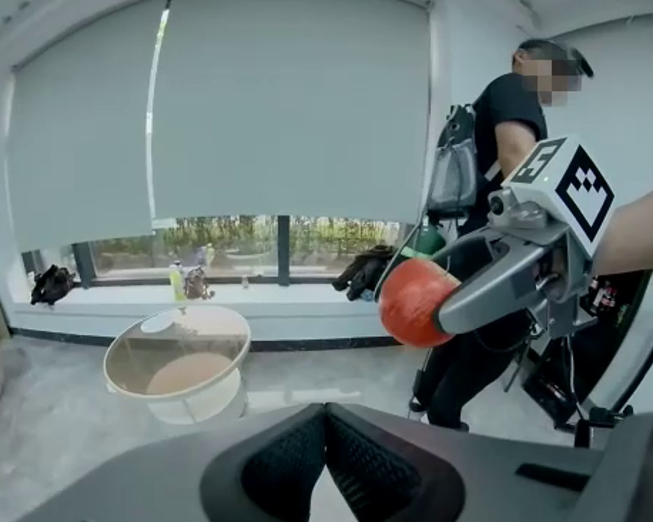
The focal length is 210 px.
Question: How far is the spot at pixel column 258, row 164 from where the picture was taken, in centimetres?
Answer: The depth is 128.0 cm.

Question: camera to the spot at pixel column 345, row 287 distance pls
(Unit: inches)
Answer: Looks like 61.6 in.

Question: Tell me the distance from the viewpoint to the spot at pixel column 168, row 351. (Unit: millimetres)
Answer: Roughly 835 mm from the viewpoint.

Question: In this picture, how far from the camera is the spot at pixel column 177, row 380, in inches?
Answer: About 30.5 in.

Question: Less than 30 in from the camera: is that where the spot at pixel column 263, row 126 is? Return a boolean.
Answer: False

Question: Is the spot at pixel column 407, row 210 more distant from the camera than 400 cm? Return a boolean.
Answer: False

